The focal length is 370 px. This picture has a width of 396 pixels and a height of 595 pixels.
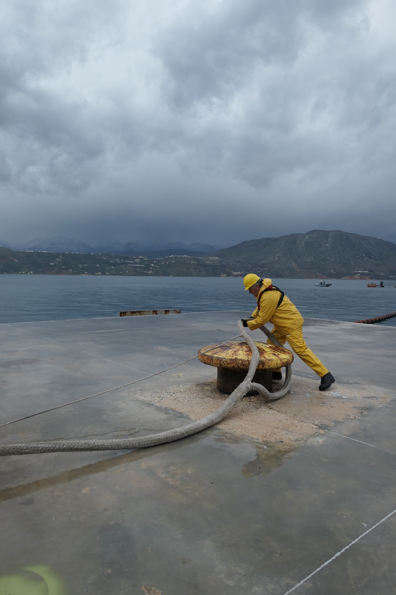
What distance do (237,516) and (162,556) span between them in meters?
0.52

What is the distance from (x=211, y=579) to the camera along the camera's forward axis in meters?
1.73

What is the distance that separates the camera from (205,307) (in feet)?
135

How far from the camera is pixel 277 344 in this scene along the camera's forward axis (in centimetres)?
513

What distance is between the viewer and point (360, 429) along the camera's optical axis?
11.7ft

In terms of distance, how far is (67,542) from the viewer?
6.41ft

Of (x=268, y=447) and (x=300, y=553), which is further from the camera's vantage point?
(x=268, y=447)

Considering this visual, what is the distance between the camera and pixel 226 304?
4597 centimetres

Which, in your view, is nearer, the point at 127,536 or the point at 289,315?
the point at 127,536

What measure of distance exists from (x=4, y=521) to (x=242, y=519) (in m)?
1.36

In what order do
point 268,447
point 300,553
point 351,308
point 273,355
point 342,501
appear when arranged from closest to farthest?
point 300,553 < point 342,501 < point 268,447 < point 273,355 < point 351,308

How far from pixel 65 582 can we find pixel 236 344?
321 centimetres

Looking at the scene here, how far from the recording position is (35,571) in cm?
177

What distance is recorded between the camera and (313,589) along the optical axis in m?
1.69

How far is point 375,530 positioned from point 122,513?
1.45m

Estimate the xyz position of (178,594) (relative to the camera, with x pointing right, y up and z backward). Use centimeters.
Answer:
(-9, -130, -163)

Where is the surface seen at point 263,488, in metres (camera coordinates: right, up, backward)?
(0.44, -1.27, -2.48)

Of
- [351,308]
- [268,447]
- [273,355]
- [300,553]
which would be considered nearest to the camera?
[300,553]

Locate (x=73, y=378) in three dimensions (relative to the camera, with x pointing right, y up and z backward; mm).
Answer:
(-1683, -1089, -5039)

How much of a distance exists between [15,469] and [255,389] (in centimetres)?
235

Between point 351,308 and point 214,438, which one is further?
point 351,308

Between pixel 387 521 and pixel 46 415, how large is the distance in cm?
303

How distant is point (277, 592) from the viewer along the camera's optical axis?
1.66 metres
